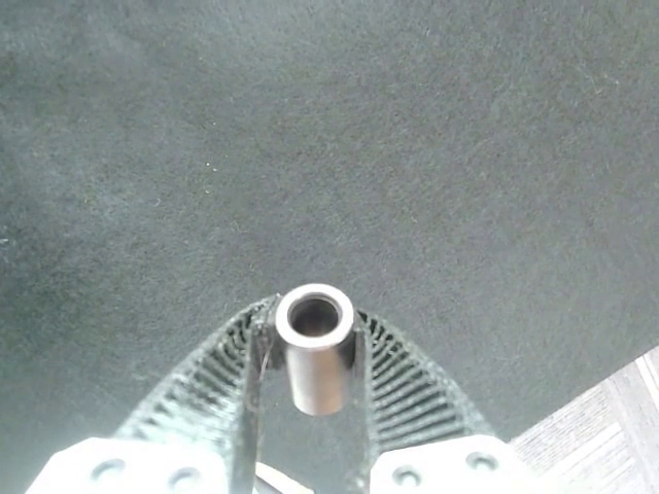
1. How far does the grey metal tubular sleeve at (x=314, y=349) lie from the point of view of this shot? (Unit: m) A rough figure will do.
Around 0.11 metres.
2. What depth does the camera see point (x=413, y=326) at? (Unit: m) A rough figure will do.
Around 0.24 metres.
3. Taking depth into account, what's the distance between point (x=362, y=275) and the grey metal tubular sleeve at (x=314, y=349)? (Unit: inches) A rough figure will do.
Around 5 inches.
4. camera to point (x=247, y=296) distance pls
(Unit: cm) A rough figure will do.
Around 23 centimetres.
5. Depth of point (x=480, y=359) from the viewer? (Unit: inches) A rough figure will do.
Around 10 inches.
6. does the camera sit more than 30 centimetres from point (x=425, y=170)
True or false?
False.
